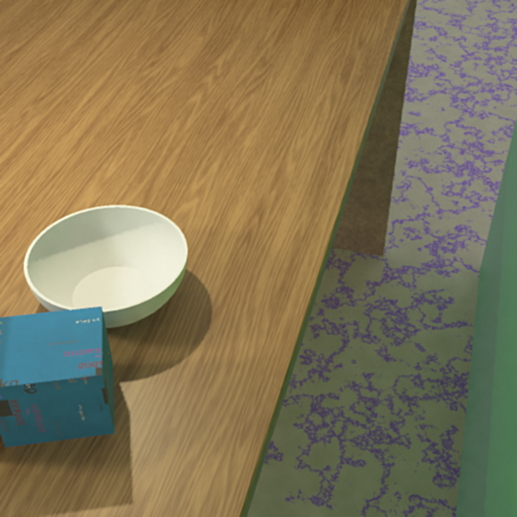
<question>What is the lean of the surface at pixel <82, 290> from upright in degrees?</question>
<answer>90</answer>
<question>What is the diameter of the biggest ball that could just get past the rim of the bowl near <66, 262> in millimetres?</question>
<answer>181</answer>
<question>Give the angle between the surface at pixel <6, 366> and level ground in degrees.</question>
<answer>0</answer>
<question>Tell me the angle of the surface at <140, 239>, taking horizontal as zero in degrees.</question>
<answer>53</answer>
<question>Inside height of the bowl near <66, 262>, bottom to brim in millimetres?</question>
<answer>63</answer>
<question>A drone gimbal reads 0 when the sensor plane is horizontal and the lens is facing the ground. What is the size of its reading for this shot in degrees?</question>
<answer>49</answer>
